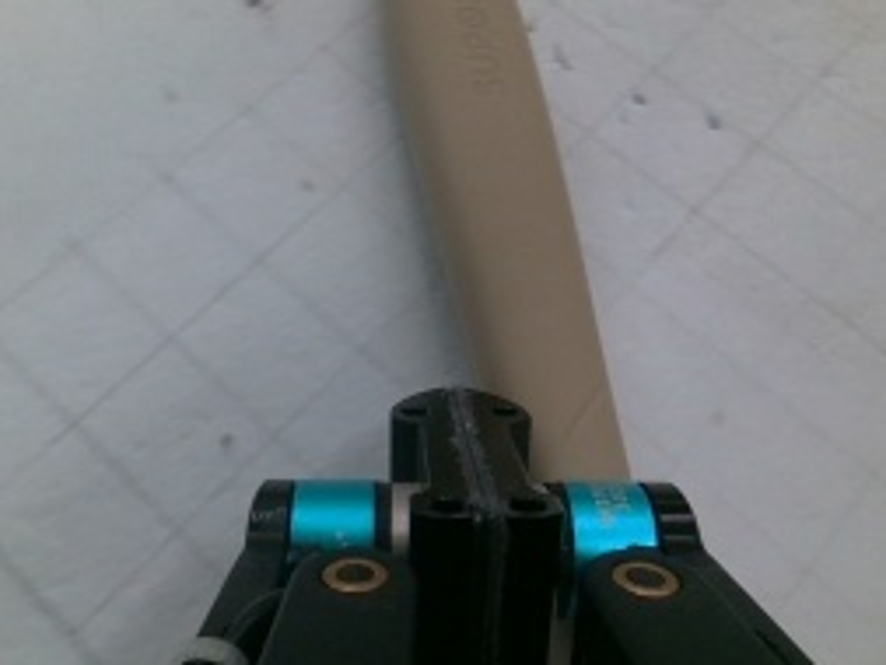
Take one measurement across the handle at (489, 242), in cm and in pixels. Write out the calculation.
Real span ≈ 1.8 cm
Endpoints: (440, 255), (576, 221)
Span in the image = √((576 - 440)² + (255 - 221)²) = 140 px
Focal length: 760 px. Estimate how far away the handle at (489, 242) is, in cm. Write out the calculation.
Depth = focal length × real span / span in the image = 760 × 1.8 / 140 = 9.8 cm
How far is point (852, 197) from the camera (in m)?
0.13
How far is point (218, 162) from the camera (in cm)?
13.2
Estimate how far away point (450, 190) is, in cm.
10.0
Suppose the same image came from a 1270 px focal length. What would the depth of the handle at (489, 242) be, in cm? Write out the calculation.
Depth = focal length × real span / span in the image = 1270 × 1.8 / 140 = 16.3 cm
